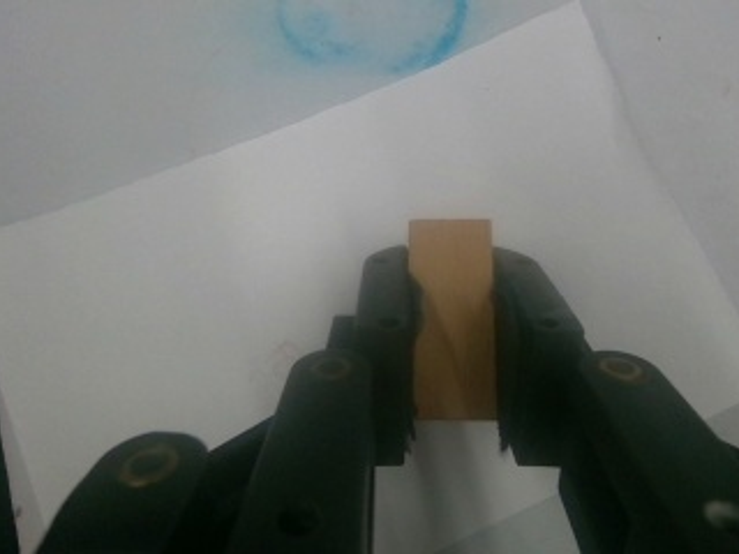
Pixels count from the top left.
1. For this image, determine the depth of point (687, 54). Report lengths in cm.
11.9
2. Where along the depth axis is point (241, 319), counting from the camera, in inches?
4.4
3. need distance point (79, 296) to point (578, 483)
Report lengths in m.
0.107
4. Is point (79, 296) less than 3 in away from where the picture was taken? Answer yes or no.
No.
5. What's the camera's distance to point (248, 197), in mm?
118
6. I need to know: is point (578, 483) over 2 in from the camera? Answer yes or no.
Yes.
